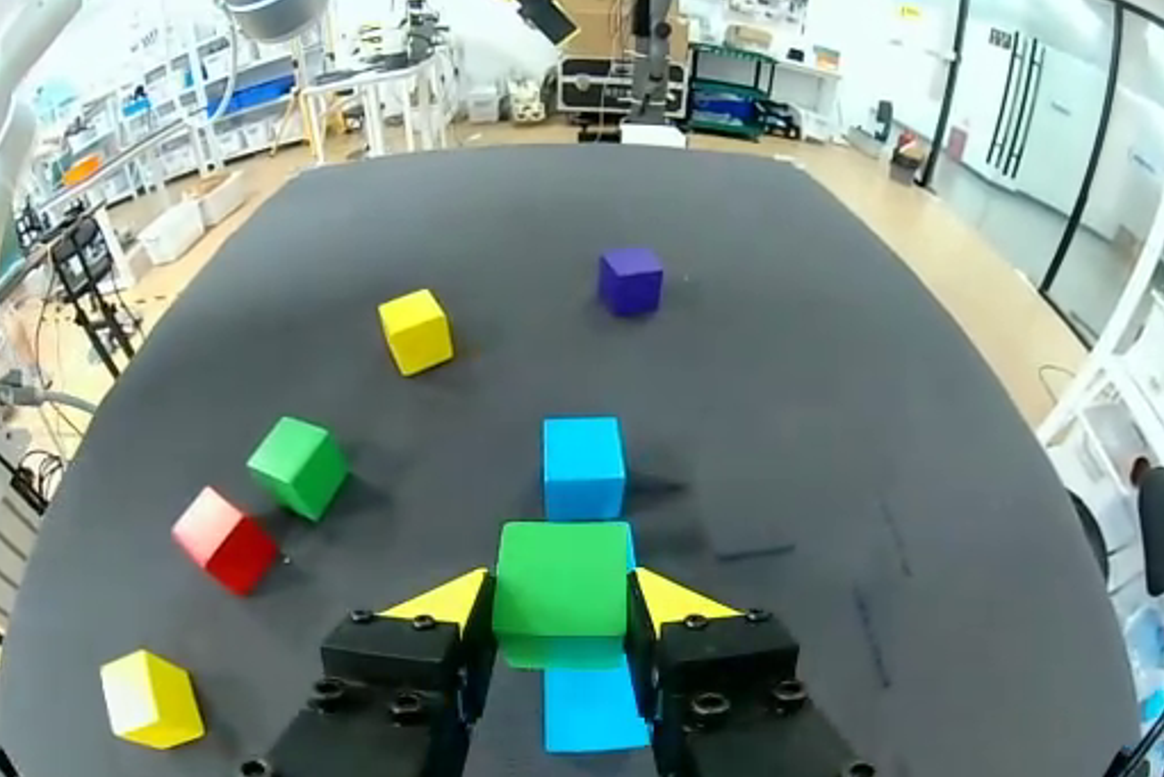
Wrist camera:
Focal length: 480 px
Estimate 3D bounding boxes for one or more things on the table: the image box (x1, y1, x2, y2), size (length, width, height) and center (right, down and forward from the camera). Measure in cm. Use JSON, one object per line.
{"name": "red cube", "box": [173, 488, 278, 595], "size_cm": [3.3, 3.0, 3.0], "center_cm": [-14.9, 6.5, 15.3]}

